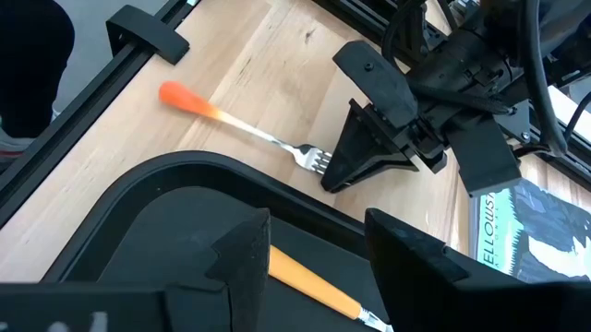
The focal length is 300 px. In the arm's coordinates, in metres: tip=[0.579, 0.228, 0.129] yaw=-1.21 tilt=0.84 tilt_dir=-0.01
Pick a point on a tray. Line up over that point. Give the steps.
Tray: at (181, 198)
Going straight down, the gripper lands at: (242, 256)
Error right in the image ≈ -0.048 m
Error up in the image ≈ 0.038 m
Image right, in the arm's axes = (cos(yaw), sin(yaw)) = (cos(-1.21), sin(-1.21)) = (0.353, -0.936)
Image up, in the arm's axes = (-sin(yaw), cos(yaw)) = (0.936, 0.353)
Move = error right × image right + error up × image up = -0.048 × (0.353, -0.936) + 0.038 × (0.936, 0.353) = (0.019, 0.058) m
Goal = tip + move = (0.579, 0.228) + (0.019, 0.058) = (0.598, 0.286) m
Distance to move = √(0.019² + 0.058²) = 0.061 m
Lined up before the move (within 0.02 m)? 0.061 ≥ 0.02, so no
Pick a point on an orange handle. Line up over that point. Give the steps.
Orange handle: at (288, 271)
Going straight down, the gripper lands at: (242, 256)
Error right in the image ≈ 0.035 m
Error up in the image ≈ -0.010 m
Image right, in the arm's axes = (cos(yaw), sin(yaw)) = (cos(-1.21), sin(-1.21)) = (0.353, -0.936)
Image up, in the arm's axes = (-sin(yaw), cos(yaw)) = (0.936, 0.353)
Move = error right × image right + error up × image up = 0.035 × (0.353, -0.936) + (-0.010) × (0.936, 0.353) = (0.003, -0.036) m
Goal = tip + move = (0.579, 0.228) + (0.003, -0.036) = (0.582, 0.192) m
Distance to move = √(0.003² + (-0.036)²) = 0.036 m
Lined up before the move (within 0.02 m)? 0.036 ≥ 0.02, so no
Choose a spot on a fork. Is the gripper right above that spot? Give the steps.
Fork: at (312, 158)
Going straight down, the gripper lands at: (242, 256)
Error right in the image ≈ 0.060 m
Error up in the image ≈ 0.091 m
Image right, in the arm's axes = (cos(yaw), sin(yaw)) = (cos(-1.21), sin(-1.21)) = (0.353, -0.936)
Image up, in the arm's axes = (-sin(yaw), cos(yaw)) = (0.936, 0.353)
Move = error right × image right + error up × image up = 0.060 × (0.353, -0.936) + 0.091 × (0.936, 0.353) = (0.106, -0.024) m
Goal = tip + move = (0.579, 0.228) + (0.106, -0.024) = (0.685, 0.204) m
Distance to move = √(0.106² + (-0.024)²) = 0.109 m
Lined up (within 0.02 m)? 0.109 ≥ 0.02, so no
